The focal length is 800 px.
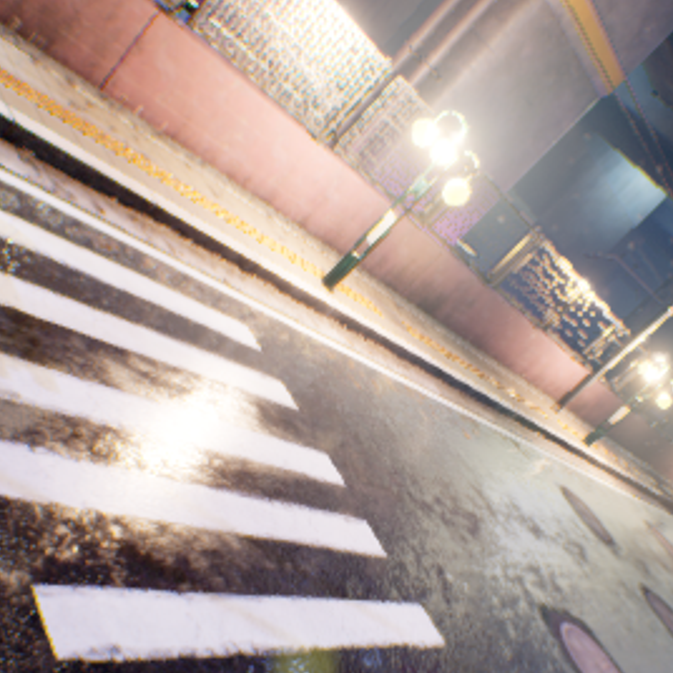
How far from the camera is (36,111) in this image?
676 centimetres

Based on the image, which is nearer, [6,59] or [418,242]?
[6,59]

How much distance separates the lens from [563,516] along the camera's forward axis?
37.2 ft

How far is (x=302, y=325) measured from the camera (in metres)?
8.66

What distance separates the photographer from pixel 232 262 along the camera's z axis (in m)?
8.17

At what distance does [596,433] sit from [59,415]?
15.1 metres

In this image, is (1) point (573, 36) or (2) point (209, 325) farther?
(1) point (573, 36)

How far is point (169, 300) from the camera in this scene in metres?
6.41

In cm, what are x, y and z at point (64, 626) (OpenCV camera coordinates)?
(-105, 114, 303)

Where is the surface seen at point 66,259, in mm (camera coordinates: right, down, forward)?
(-1804, -467, 5597)

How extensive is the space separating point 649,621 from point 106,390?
878cm

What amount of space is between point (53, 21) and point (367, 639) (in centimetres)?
633

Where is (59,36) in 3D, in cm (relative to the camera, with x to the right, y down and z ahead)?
(-256, -270, 803)

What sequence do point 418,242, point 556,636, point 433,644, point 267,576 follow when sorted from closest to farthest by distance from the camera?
point 267,576 → point 433,644 → point 556,636 → point 418,242

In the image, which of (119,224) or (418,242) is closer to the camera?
(119,224)

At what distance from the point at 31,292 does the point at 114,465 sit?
1364 millimetres

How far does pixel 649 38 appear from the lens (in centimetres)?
1438

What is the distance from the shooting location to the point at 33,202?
5.93 meters

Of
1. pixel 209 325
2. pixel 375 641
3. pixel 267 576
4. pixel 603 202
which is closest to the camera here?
pixel 267 576

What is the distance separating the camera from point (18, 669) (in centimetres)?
273

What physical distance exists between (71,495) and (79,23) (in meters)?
5.76

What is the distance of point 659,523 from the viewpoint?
18916 millimetres

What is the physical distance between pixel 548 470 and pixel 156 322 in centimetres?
898
